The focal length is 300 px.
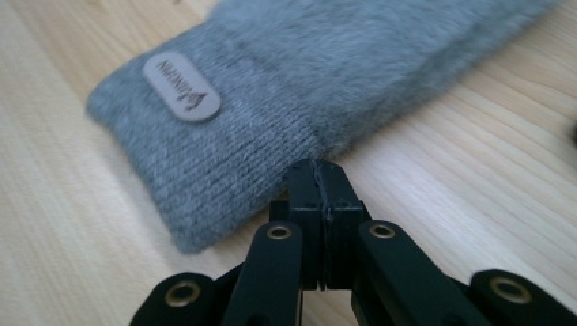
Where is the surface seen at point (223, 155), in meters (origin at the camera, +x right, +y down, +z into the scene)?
(-0.025, -0.003, 0.116)

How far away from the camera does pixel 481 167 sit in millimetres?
122

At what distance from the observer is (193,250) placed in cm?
11.4

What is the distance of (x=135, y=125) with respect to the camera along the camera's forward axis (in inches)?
4.92

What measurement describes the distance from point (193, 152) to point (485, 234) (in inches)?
4.62

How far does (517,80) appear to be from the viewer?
13.6 centimetres

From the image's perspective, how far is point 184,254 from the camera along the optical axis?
0.12 meters

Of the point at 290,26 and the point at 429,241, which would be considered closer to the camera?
the point at 429,241

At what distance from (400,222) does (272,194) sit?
0.179 feet

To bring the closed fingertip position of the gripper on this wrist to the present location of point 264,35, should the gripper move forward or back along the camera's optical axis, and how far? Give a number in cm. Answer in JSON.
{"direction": "forward", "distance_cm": 2.0}

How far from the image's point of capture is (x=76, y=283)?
0.12 metres

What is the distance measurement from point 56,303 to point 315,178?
0.11m

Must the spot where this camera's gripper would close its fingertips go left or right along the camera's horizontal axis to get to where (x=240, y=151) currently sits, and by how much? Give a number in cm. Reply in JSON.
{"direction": "left", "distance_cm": 2.8}

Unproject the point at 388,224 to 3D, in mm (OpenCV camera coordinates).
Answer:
(24, 15, 72)

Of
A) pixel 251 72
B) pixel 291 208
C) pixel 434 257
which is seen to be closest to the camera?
pixel 291 208

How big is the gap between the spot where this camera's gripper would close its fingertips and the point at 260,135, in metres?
0.03

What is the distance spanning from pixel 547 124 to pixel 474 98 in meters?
0.03

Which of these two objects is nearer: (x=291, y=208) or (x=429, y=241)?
(x=291, y=208)

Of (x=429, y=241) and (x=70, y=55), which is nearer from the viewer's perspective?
(x=429, y=241)

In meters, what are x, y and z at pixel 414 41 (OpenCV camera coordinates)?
(0.057, -0.055, 0.133)

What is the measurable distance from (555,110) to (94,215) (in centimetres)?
20.6

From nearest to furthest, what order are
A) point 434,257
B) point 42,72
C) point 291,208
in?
point 291,208
point 434,257
point 42,72

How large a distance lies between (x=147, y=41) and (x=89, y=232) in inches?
4.02

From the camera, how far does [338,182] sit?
0.285ft

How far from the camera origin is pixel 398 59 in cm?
12.9

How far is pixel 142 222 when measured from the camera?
0.12m

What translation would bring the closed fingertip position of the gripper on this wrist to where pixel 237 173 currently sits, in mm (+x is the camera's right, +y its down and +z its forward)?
(-28, -2, 2)
